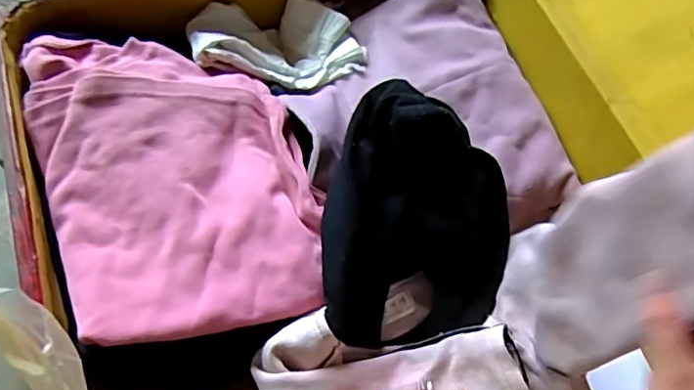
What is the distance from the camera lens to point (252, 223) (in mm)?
454

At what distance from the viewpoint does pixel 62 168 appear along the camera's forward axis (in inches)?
17.83

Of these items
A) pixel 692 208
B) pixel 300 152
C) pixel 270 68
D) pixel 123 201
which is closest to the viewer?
pixel 692 208

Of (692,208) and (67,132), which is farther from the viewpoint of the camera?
(67,132)

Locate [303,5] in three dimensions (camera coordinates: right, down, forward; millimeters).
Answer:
(-46, -195, 610)

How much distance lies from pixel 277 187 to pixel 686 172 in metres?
0.305

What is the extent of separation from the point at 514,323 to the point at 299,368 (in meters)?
0.178

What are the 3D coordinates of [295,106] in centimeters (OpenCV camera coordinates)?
(-4.7, -7.9, 51.9)

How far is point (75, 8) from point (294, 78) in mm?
209

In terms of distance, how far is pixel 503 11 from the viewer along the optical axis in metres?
0.607

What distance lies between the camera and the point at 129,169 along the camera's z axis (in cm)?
45.5

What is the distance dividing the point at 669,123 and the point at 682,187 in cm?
32.5

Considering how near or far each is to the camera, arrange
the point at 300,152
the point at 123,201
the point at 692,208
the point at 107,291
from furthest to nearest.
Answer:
the point at 300,152 > the point at 123,201 > the point at 107,291 > the point at 692,208

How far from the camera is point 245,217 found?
45.7 centimetres

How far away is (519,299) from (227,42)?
1.175ft

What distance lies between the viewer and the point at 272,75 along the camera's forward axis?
1.867ft

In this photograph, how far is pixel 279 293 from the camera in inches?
17.22

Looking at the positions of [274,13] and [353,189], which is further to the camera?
[274,13]

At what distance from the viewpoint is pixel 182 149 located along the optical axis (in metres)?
0.475

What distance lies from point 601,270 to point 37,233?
39.8cm

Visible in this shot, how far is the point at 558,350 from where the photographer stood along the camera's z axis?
397 millimetres

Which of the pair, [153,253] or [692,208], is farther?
[153,253]

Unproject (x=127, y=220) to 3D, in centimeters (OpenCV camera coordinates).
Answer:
(-17.2, 2.1, 44.1)
